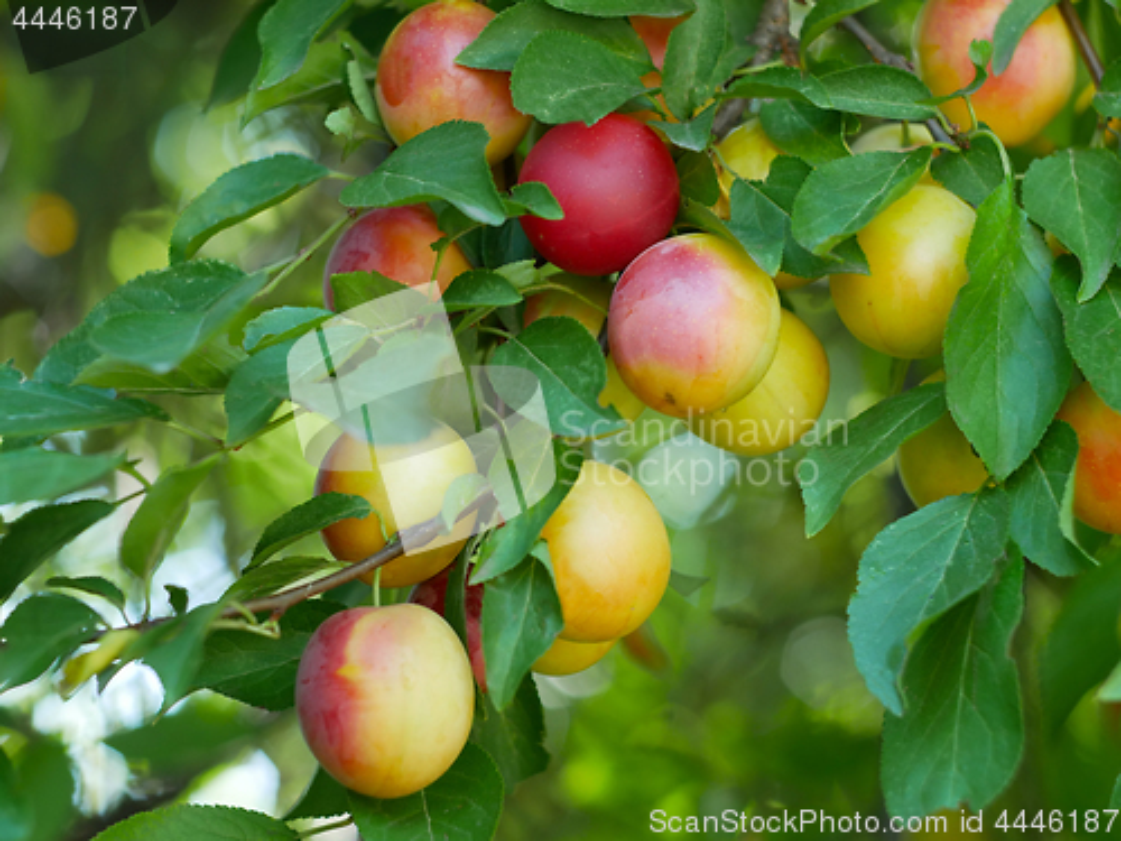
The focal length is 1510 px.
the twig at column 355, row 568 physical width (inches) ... 0.1
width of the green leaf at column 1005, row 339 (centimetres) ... 2.1
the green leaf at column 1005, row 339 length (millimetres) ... 52
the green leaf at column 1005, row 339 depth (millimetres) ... 269
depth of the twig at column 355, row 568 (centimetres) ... 27.4
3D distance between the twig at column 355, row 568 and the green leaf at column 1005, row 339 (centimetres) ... 12.3
